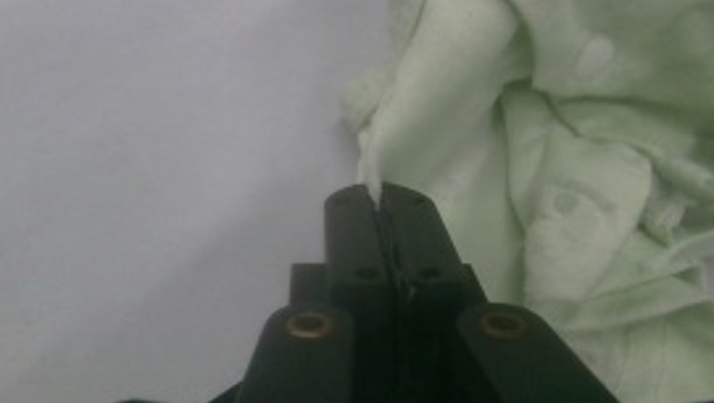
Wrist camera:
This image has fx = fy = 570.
Input: What distance separates the spot at (283, 127) from the camera, in centimetres?
Output: 12.6 cm
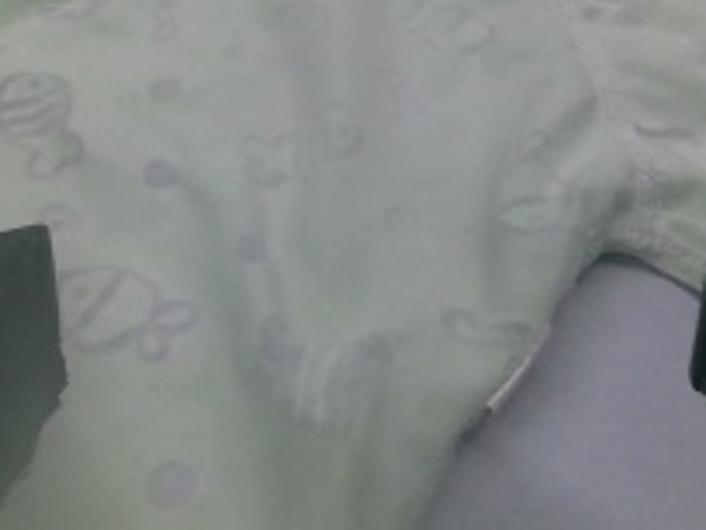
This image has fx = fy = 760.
Input: What distance separates the spot at (292, 514) from the camera, in centimetres?
Output: 13.2 cm
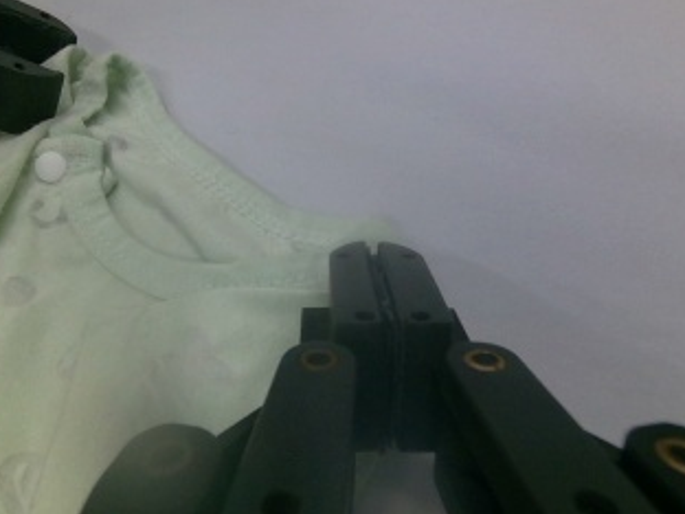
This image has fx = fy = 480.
Input: What distance separates the spot at (350, 370) from the camera, in centimetres?
Output: 6.6 cm
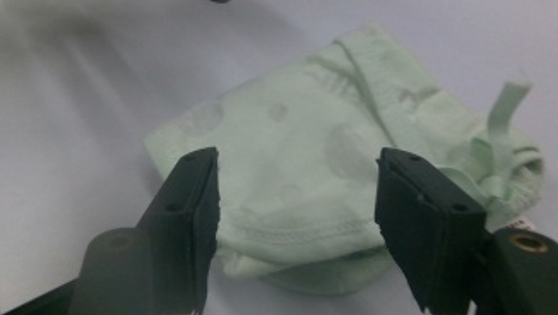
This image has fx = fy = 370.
Input: What distance separates the spot at (161, 269) from the camera, in centimetres?
Output: 7.0 cm
